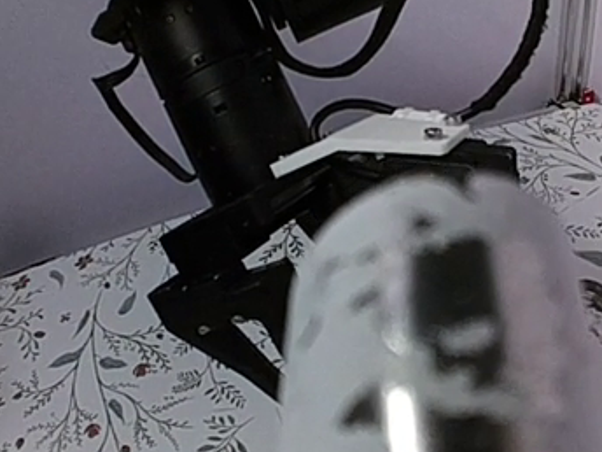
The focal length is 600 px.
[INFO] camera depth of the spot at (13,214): 56.3 centimetres
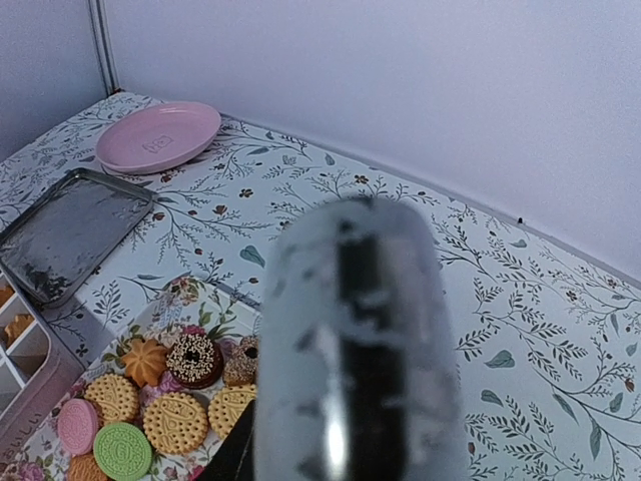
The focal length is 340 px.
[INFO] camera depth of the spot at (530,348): 27.2 centimetres
